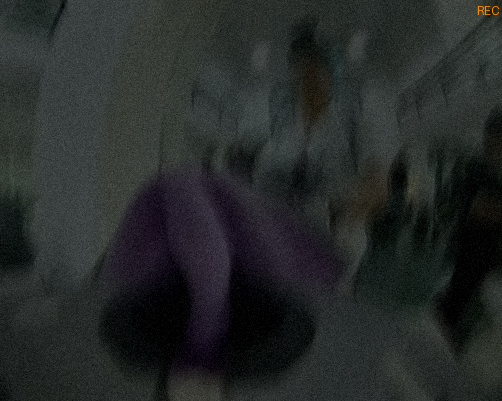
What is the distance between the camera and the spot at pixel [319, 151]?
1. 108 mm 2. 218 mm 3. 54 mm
2.

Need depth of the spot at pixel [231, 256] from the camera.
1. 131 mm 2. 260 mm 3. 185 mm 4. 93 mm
4.

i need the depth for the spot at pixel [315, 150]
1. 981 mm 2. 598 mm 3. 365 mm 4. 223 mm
4.

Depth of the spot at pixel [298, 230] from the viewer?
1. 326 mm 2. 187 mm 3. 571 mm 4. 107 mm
4.

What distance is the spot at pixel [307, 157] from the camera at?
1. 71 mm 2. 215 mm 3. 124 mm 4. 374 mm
2.

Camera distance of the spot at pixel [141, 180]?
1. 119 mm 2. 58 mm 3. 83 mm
1.

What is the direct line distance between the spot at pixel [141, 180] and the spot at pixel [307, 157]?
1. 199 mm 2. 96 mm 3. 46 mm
1.

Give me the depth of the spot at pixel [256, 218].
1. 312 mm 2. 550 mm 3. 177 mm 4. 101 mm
4.

